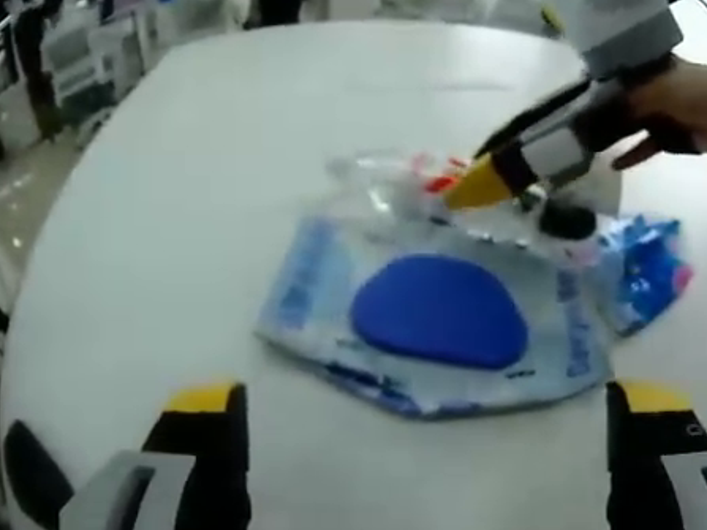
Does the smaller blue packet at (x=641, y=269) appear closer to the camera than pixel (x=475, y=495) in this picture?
No
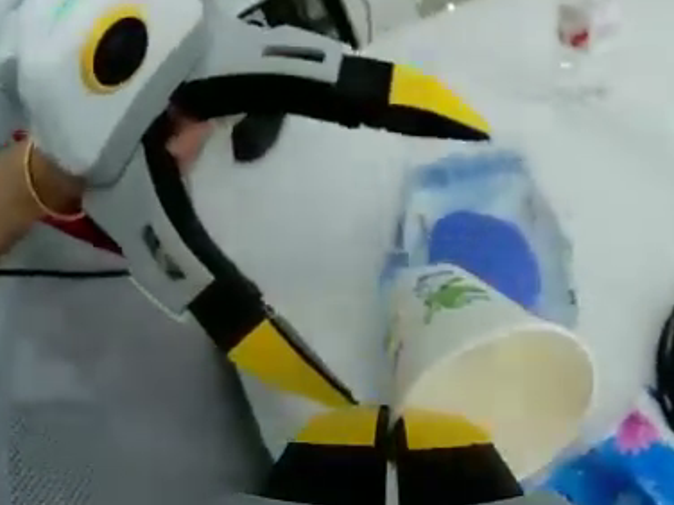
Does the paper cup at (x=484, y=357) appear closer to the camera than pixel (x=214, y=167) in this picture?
Yes
